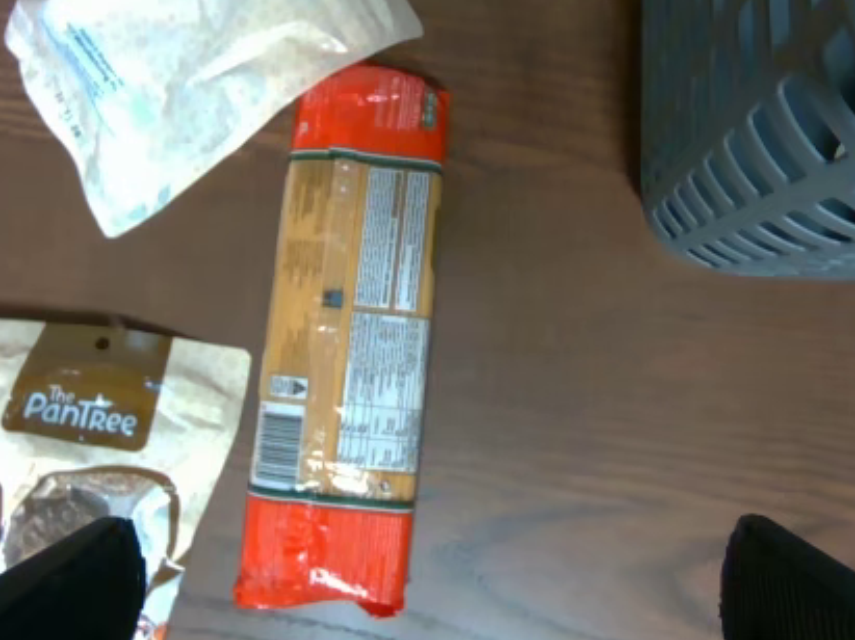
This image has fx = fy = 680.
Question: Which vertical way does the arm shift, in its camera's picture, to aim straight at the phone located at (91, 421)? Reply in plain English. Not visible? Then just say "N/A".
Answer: N/A

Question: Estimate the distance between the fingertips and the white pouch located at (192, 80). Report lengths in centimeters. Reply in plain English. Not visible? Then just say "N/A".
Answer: 34 cm in a straight line.

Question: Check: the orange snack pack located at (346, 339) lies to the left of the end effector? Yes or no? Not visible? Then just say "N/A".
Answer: yes

